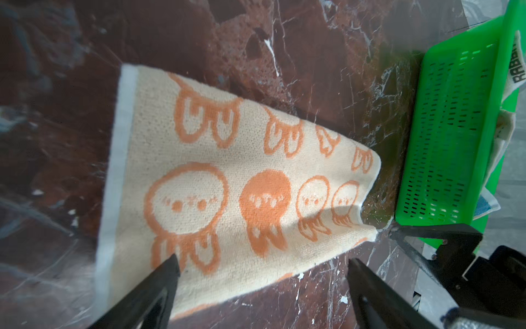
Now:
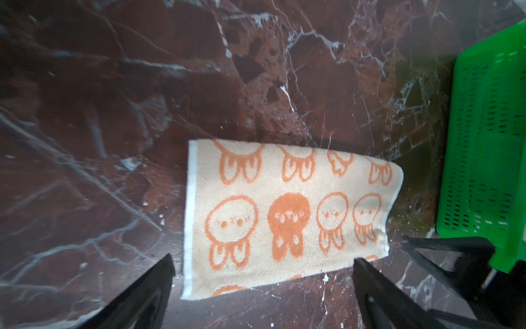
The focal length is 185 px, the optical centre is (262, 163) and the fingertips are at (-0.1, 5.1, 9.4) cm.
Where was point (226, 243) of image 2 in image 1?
[181, 236]
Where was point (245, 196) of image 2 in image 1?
[214, 167]
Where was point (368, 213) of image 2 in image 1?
[345, 203]
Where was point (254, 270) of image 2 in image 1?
[232, 274]
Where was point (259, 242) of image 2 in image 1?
[230, 232]
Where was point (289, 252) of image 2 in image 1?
[271, 244]
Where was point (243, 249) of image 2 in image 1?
[209, 242]
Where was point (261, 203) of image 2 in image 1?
[233, 180]
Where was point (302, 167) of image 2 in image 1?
[288, 138]
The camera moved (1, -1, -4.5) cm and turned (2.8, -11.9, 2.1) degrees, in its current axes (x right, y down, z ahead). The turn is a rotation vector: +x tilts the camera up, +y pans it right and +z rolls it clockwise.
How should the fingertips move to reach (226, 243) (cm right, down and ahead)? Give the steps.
Same point in image 1: (181, 236)
Lens distortion: small
With the camera's turn undone = (181, 236) rotated by (-2.8, 11.9, -2.1) degrees = (225, 244)
Disparity in x = 225 - 226 = -1 px, too small to triangulate
Depth ≈ 16.9 cm
Right of the camera ≈ -3.2 cm
Down from the camera ≈ 6.8 cm
From the fingertips = (right, down, depth) - fingertips = (-3.2, 6.8, 16.9) - (-0.1, 5.1, 9.4) = (-3.1, 1.7, 7.5) cm
Between the fingers? no
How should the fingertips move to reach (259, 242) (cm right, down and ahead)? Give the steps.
Same point in image 1: (230, 232)
Lens distortion: small
With the camera's turn undone = (230, 232) rotated by (-2.8, 11.9, -2.1) degrees = (271, 242)
Disparity in x = 271 - 259 = 12 px
Pixels from centre = 271 - 262 = 9 px
Depth = (focal length * move right - pixels from centre * move ahead) / disparity = (185 * 1 - 9 * (-4.5)) / 12 = (185 - (-40.5)) / 12 = 225.5 / 12 = 18.8 cm
Right of the camera ≈ -0.2 cm
Down from the camera ≈ 7.5 cm
From the fingertips = (right, down, depth) - fingertips = (-0.2, 7.5, 18.8) - (-0.1, 5.1, 9.4) = (-0.1, 2.4, 9.4) cm
Between the fingers? no
